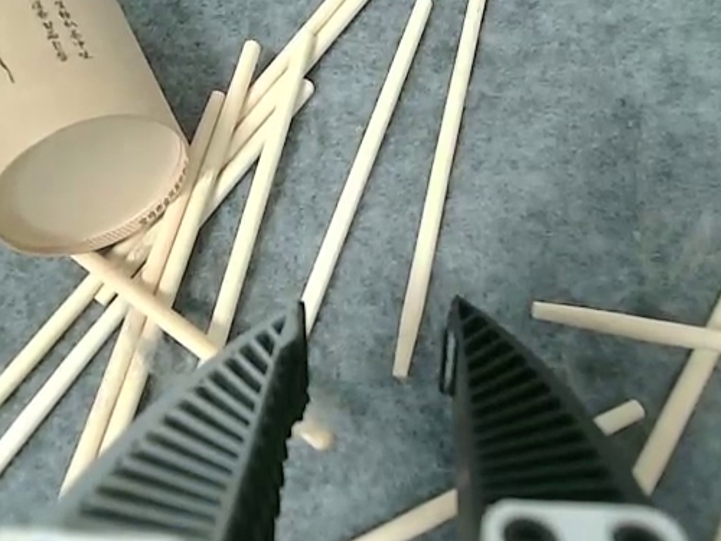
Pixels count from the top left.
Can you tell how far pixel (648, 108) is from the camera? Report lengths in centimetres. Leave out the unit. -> 19.2
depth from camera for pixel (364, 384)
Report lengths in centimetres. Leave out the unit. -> 17.7
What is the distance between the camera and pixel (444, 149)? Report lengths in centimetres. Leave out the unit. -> 19.4
